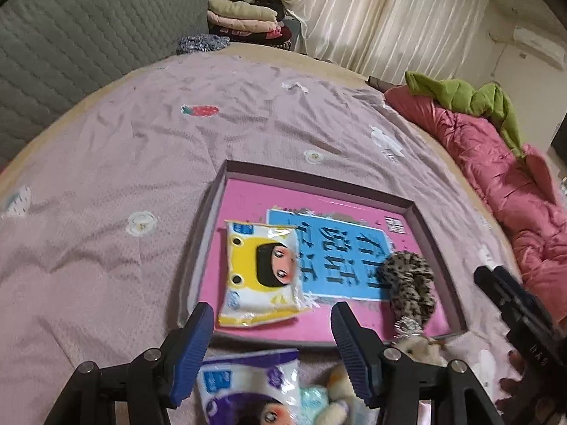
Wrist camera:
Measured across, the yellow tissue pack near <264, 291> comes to 63 mm.
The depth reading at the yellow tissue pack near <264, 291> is 202 mm.
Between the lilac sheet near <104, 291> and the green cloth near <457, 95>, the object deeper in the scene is the green cloth.
